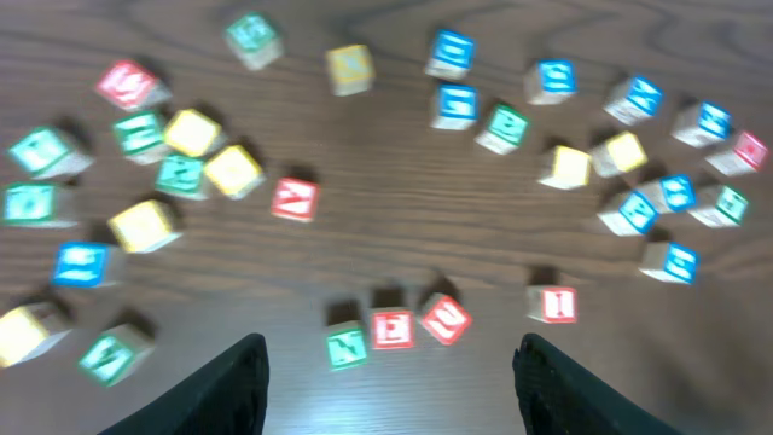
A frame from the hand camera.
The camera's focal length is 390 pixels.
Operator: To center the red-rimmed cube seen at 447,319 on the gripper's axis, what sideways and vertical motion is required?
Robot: right by 4.9 cm and down by 14.7 cm
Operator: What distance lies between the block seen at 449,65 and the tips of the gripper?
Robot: about 31.1 cm
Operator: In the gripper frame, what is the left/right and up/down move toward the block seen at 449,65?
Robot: right by 5.4 cm and up by 4.0 cm
